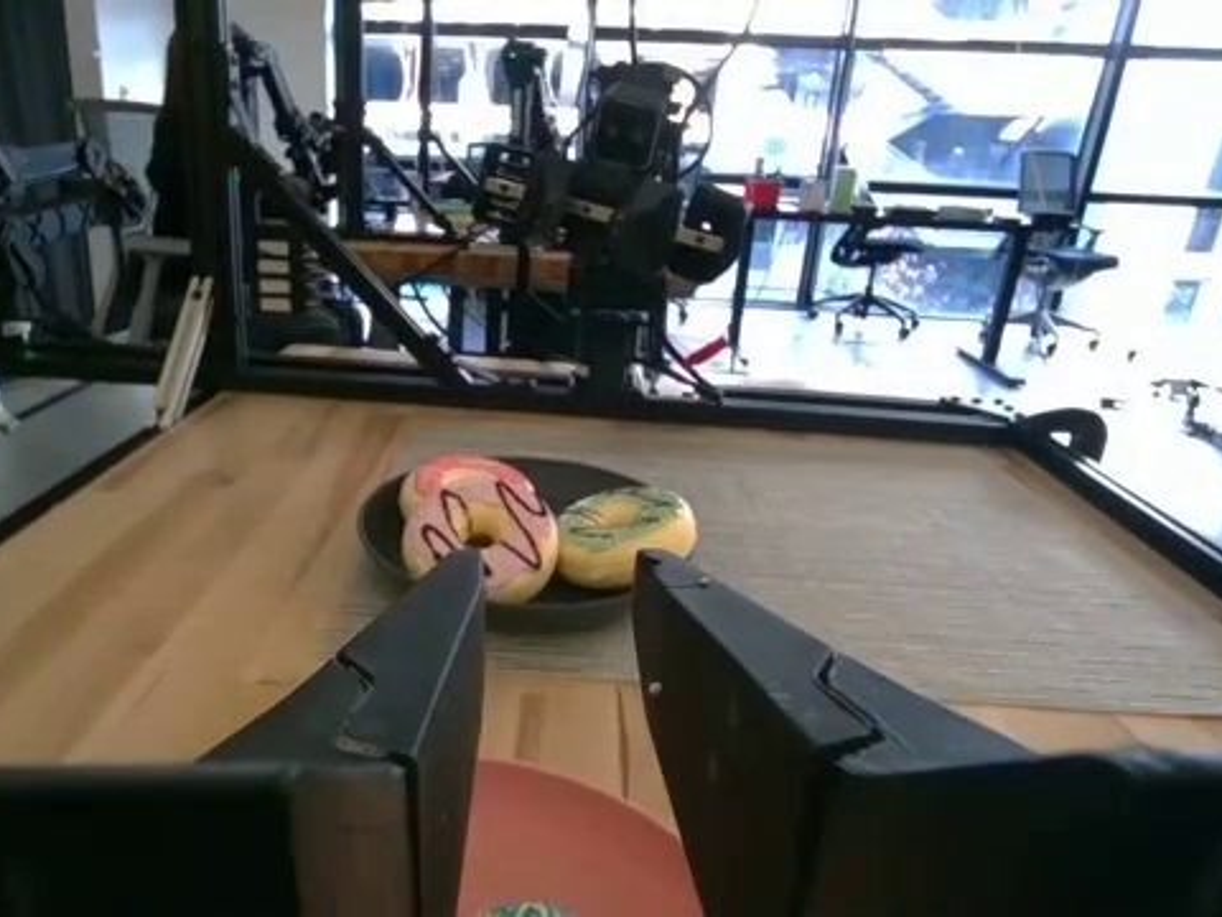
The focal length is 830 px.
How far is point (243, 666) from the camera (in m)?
0.392
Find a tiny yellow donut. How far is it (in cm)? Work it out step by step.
Location: (627, 520)
Endpoints: (560, 550), (692, 524)
Size in pixels = √((692 - 560)² + (550 - 524)²) = 135 px
Physical size ≈ 7.3 cm
Distance from the camera = focal length × physical size / size in pixels = 830 × 7.3 / 135 = 44.9 cm
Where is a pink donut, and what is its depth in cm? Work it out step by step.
Location: (484, 513)
Endpoints: (411, 514), (555, 557)
Size in pixels = √((555 - 411)² + (557 - 514)²) = 150 px
Physical size ≈ 8.2 cm
Distance from the camera = focal length × physical size / size in pixels = 830 × 8.2 / 150 = 45.4 cm
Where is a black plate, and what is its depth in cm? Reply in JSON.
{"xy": [563, 610], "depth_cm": 41.6}
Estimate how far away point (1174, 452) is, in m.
3.342
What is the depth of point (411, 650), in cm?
7.6
